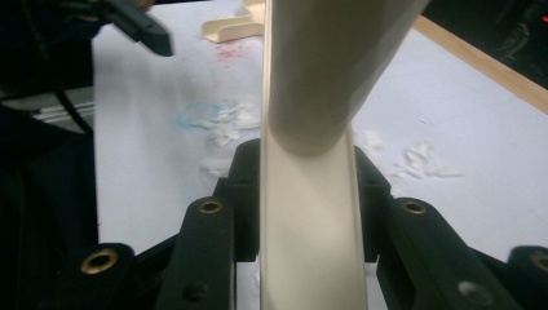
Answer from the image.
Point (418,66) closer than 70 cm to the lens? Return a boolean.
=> True
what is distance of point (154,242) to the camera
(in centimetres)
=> 20.8
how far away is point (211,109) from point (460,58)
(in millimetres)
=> 416
